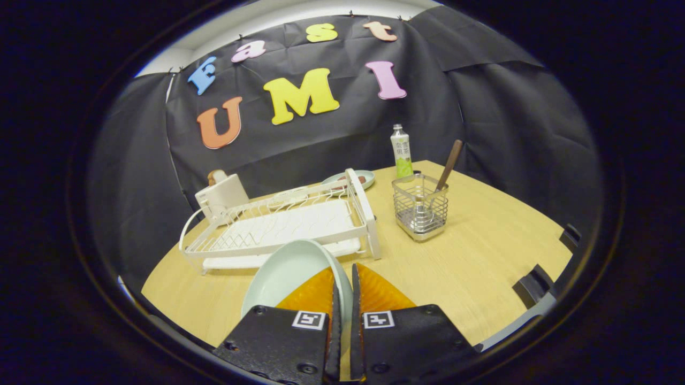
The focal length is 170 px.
Need the farther of the surface at (400, 228) and the white dish rack from the camera.
The white dish rack, it's more distant.
Distance of the surface at (362, 240) from the lens? A rough figure will do.
It's 0.31 metres away.
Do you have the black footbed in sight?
no
Locate a wooden table and estimate the distance from the camera (m).
(471, 267), 0.18 metres
In this image, which is closer: the surface at (330, 85) or the pale green plate at (283, 273)?
It looks like the pale green plate at (283, 273) is nearer.
